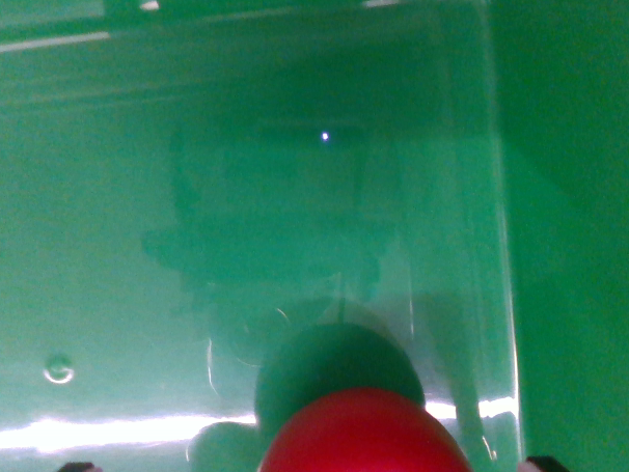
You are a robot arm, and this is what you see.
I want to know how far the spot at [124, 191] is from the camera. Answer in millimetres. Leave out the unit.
226
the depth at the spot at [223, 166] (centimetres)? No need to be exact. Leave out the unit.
23
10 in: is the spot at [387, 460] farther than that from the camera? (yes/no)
no
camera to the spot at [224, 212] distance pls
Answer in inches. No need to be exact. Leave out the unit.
9
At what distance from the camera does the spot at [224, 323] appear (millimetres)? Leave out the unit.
237
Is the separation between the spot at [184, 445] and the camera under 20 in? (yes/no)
yes
